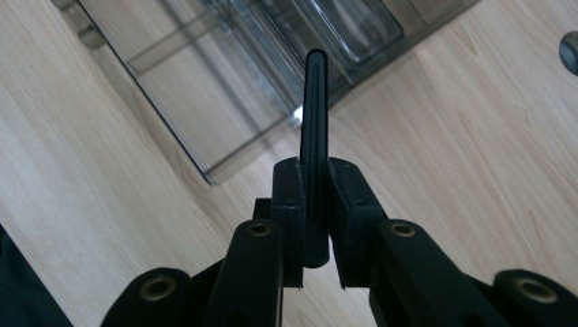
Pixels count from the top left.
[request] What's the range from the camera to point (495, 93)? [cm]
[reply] 28.4 cm.
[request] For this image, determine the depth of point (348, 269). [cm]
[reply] 7.7 cm.
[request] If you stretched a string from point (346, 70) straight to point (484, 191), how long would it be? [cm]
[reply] 20.7 cm.
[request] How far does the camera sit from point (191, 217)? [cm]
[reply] 23.0 cm.
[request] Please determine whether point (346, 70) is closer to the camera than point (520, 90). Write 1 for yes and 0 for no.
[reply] 1
